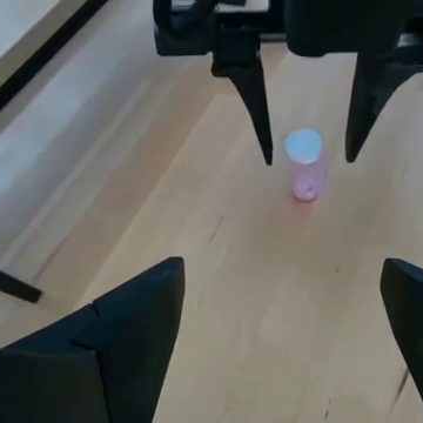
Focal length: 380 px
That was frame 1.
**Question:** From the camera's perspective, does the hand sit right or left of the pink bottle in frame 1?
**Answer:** Left.

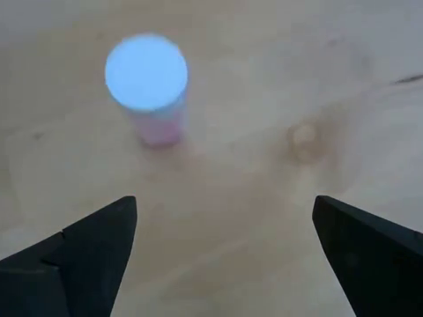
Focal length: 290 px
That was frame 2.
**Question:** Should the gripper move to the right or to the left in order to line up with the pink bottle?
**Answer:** Left.

